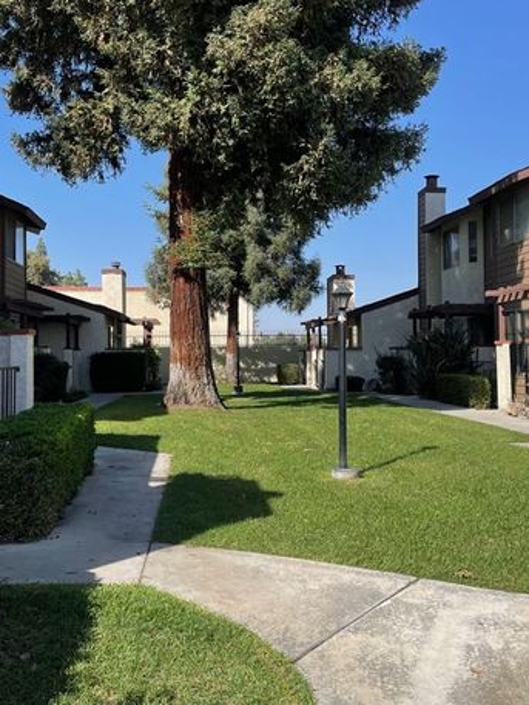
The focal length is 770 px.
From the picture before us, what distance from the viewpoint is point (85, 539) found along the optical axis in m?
6.35

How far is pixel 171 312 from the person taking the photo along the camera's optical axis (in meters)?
17.3

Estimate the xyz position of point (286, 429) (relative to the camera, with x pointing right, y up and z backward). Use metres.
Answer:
(0.39, -1.38, -13.79)

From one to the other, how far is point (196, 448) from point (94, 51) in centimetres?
919

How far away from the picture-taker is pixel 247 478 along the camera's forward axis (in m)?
8.92

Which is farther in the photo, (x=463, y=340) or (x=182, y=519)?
(x=463, y=340)

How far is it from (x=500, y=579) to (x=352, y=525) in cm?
166

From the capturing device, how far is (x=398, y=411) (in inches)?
685

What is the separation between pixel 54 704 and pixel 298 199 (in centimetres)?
1268

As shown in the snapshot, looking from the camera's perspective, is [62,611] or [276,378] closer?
[62,611]

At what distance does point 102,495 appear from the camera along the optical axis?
26.5 feet

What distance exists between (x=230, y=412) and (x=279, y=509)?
9621 mm

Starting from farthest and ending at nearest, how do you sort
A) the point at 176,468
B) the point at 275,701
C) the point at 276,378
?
the point at 276,378, the point at 176,468, the point at 275,701

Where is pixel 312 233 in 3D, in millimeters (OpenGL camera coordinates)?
(1090, 2704, -17356)

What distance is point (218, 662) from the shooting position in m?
3.96

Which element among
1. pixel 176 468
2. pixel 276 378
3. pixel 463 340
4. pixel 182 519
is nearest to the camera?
pixel 182 519

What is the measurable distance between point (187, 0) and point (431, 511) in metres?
10.1

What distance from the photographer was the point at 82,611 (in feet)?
15.0

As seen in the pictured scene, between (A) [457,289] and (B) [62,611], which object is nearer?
(B) [62,611]

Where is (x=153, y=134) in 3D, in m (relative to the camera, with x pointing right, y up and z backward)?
(-2.00, 3.92, -13.71)

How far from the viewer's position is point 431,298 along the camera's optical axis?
27339 mm

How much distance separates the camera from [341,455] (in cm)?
914

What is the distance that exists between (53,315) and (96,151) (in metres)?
12.2
